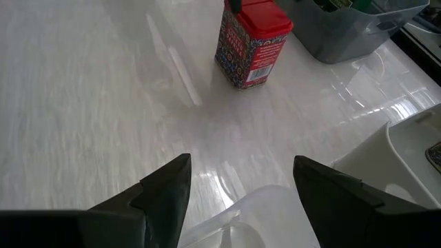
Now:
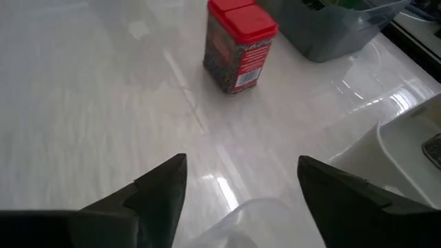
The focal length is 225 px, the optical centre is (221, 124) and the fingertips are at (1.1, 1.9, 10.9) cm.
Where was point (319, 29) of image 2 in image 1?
[330, 31]
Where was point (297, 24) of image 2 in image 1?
[309, 24]
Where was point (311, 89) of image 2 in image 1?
[319, 90]
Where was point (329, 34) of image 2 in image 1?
[339, 36]
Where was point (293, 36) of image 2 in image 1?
[304, 36]
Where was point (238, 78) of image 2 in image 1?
[250, 73]
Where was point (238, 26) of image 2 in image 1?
[254, 21]
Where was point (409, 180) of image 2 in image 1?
[418, 182]
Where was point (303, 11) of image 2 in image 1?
[315, 12]
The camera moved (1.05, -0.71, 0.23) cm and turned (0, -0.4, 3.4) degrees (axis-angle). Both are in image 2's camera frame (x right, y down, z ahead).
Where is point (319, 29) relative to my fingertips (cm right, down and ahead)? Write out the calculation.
Match in image 1: (330, 31)
Lens distortion: small
With the camera's turn undone = (330, 31) rotated by (0, 0.4, -3.4) degrees = (326, 24)
Parallax in x = 326 - 319 = 7 px, too small to triangulate
Depth by eye ≈ 27.4 cm
Right of the camera ≈ 12.0 cm
Down from the camera ≈ -11.8 cm
Offset = (right, down, depth) - fingertips = (12.0, -11.8, 27.4) - (1.1, 1.9, 10.9) = (10.9, -13.7, 16.5) cm
Between the fingers? no
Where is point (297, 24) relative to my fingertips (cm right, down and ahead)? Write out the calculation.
Match in image 1: (309, 24)
Lens distortion: small
With the camera's turn undone = (309, 24) rotated by (0, 0.4, -3.4) degrees = (305, 19)
Parallax in x = 305 - 297 = 8 px, too small to triangulate
Depth by eye ≈ 29.9 cm
Right of the camera ≈ 10.1 cm
Down from the camera ≈ -13.5 cm
Offset = (right, down, depth) - fingertips = (10.1, -13.5, 29.9) - (1.1, 1.9, 10.9) = (9.0, -15.4, 19.0) cm
Between the fingers? no
